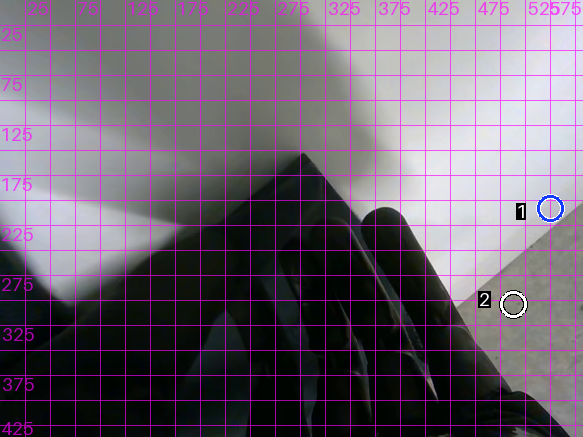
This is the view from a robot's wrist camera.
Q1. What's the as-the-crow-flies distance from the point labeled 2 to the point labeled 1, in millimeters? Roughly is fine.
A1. 173 millimetres

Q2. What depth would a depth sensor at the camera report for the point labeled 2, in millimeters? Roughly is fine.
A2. 532 millimetres

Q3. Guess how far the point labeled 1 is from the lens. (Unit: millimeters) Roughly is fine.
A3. 436 millimetres

